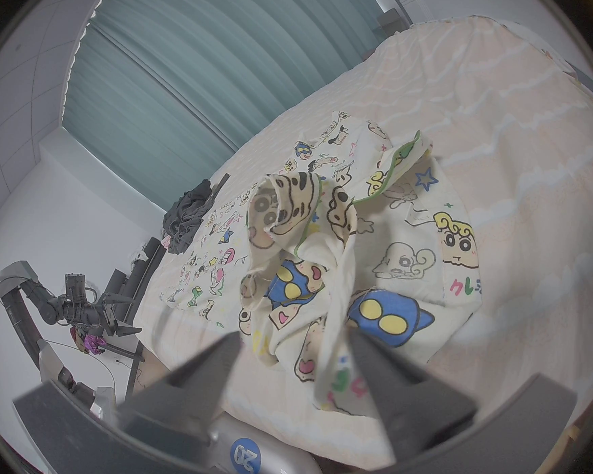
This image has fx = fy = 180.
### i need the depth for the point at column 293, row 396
around 11.3 cm

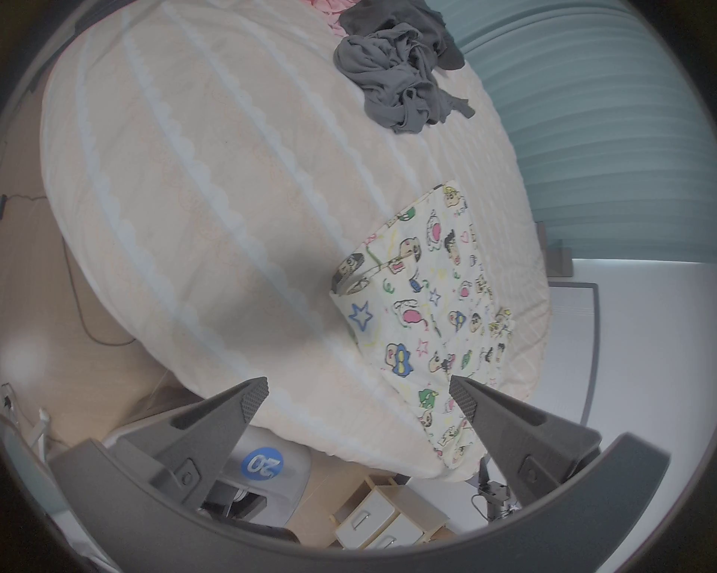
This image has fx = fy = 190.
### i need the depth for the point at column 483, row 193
around 41.9 cm

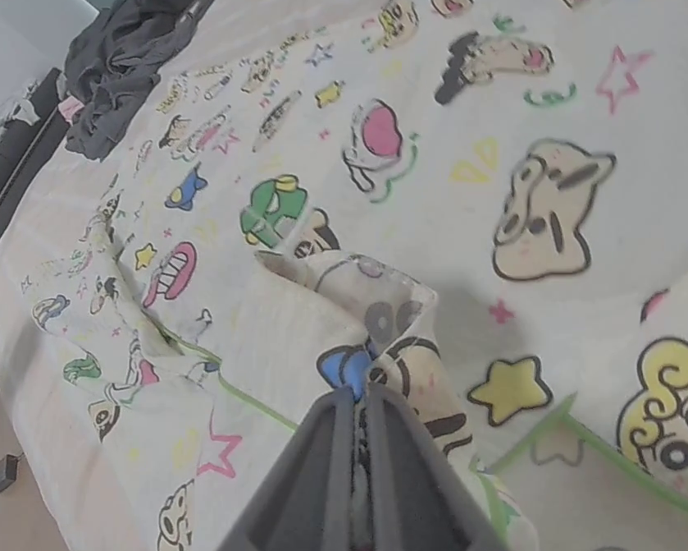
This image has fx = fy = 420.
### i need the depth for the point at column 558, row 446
around 11.3 cm

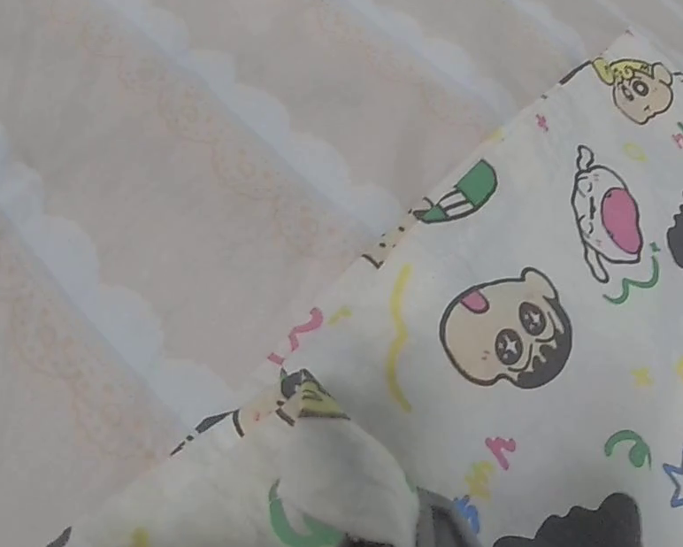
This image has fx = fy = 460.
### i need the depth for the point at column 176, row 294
around 12.8 cm

